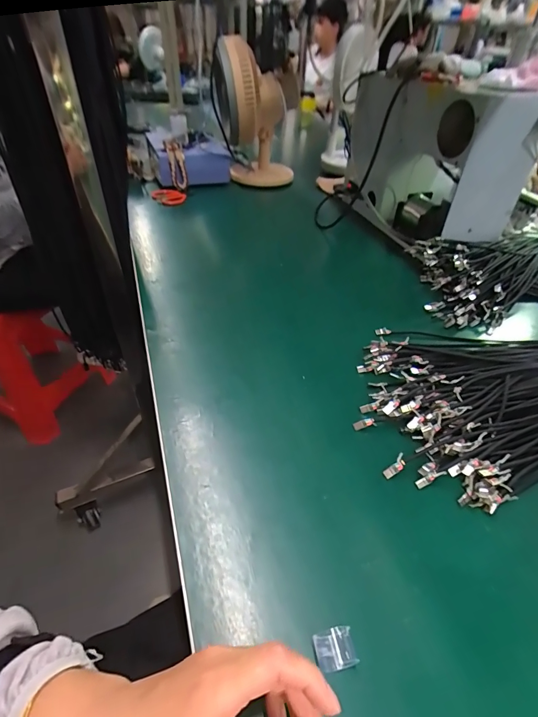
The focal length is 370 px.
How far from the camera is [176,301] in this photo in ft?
1.998

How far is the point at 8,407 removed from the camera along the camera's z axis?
1.152 metres

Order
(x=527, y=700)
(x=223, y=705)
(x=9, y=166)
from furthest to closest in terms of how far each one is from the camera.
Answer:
(x=9, y=166) → (x=527, y=700) → (x=223, y=705)

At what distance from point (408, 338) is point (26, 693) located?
21.19 inches

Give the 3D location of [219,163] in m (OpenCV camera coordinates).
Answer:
(-0.133, -0.524, 0.989)

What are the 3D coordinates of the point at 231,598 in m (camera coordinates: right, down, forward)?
(-0.030, 0.192, 0.294)

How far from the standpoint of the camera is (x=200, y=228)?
0.934 metres

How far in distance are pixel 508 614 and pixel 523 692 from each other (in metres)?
0.047

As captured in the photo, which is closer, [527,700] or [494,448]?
[527,700]

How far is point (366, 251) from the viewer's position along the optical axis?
3.068ft

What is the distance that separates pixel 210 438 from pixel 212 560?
0.126m

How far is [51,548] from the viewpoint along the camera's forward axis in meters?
1.027

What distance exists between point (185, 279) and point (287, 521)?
467mm

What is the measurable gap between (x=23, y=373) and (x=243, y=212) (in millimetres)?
793

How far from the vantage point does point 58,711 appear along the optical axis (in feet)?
0.713

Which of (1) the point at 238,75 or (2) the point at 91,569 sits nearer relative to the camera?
(1) the point at 238,75

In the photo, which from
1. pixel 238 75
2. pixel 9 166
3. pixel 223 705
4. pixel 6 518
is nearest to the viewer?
pixel 223 705

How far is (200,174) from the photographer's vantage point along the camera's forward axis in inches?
38.30

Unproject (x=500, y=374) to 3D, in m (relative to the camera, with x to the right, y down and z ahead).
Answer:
(0.298, 0.021, 0.473)

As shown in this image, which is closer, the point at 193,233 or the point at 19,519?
the point at 193,233

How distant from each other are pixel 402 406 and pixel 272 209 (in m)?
0.784

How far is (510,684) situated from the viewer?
0.871ft

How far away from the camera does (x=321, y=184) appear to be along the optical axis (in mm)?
1088
